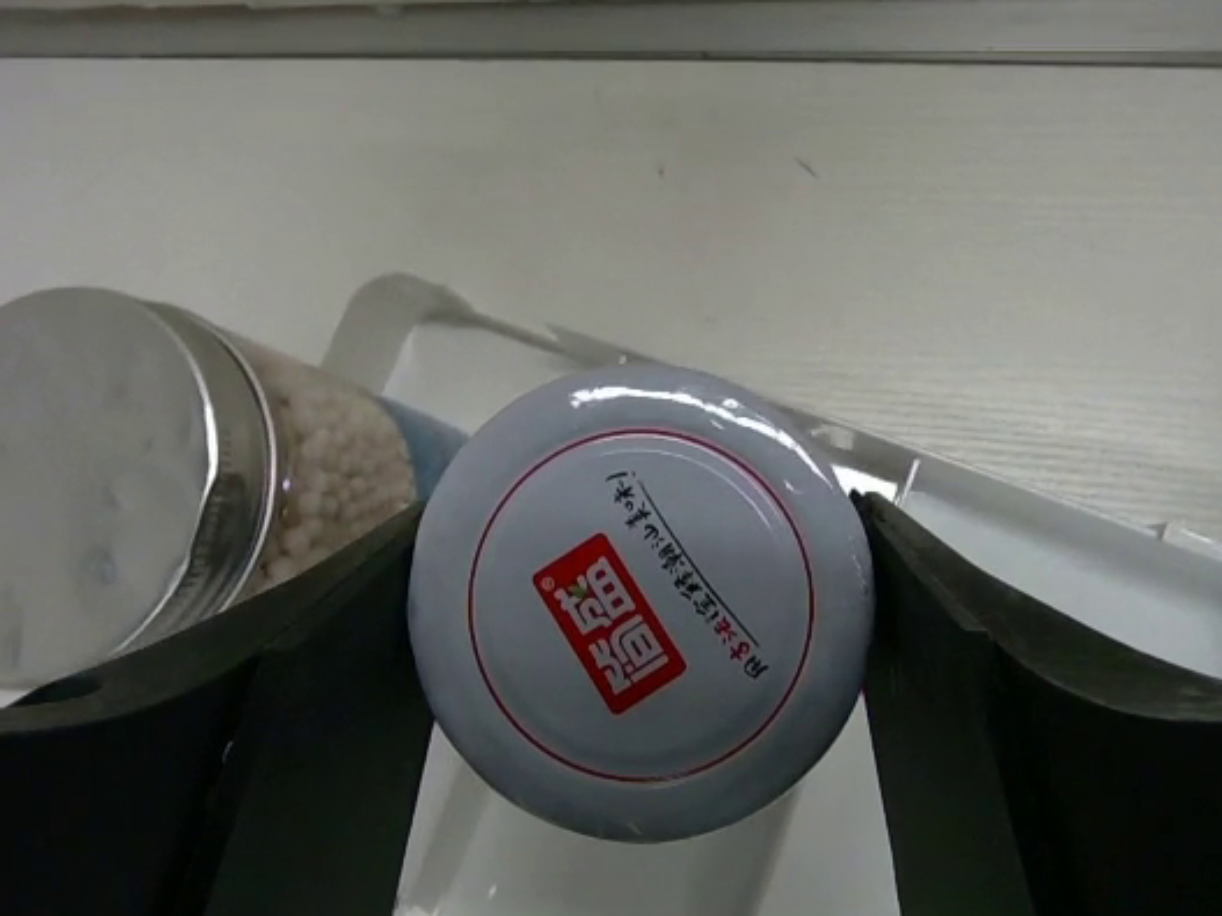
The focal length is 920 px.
estimated width of the red-white capped jar at (636, 599):
5.9 centimetres
est. distance the red-white capped jar at (636, 599) to the silver-capped jar at (79, 471):
8.2 centimetres
distance camera to the red-white capped jar at (636, 599):
11.7 centimetres
